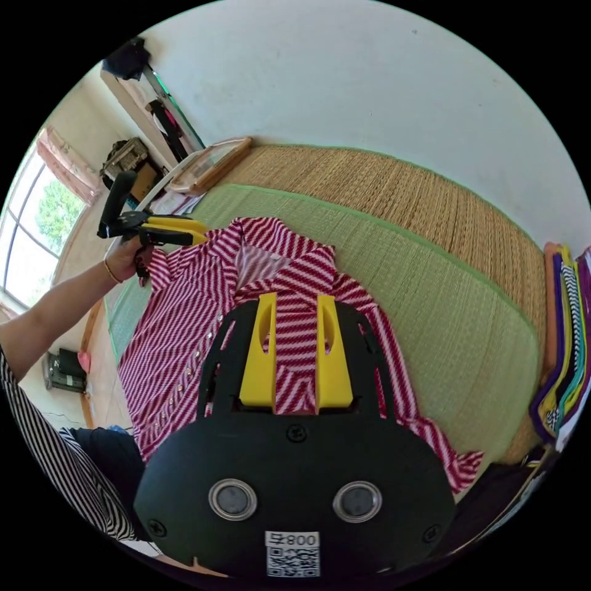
[request] What distance is there between the green mat near x=431, y=320 and the shirt near x=178, y=345?
[a] 36 centimetres
[b] 67 centimetres
[reply] [a] 36 centimetres
[request] What distance is there between the spot at x=228, y=368 and the spot at x=265, y=218?
[a] 27 centimetres
[b] 37 centimetres
[reply] [a] 27 centimetres
[request] What distance is there between the spot at x=404, y=231 and the spot at x=295, y=231?
[a] 26 centimetres
[b] 10 centimetres
[c] 6 centimetres
[d] 16 centimetres
[reply] [d] 16 centimetres
[request] What distance is there between the spot at x=390, y=425 and the spot at x=332, y=192?
[a] 116 centimetres
[b] 32 centimetres
[c] 49 centimetres
[d] 76 centimetres
[reply] [b] 32 centimetres
[request] Checking: how far is the green mat near x=431, y=320 from my camera right now?
[a] 4 centimetres
[b] 11 centimetres
[c] 7 centimetres
[d] 16 centimetres
[reply] [d] 16 centimetres
[request] For this image, determine the depth of the shirt near x=178, y=345.
[a] 45 centimetres
[b] 24 centimetres
[c] 84 centimetres
[reply] [b] 24 centimetres
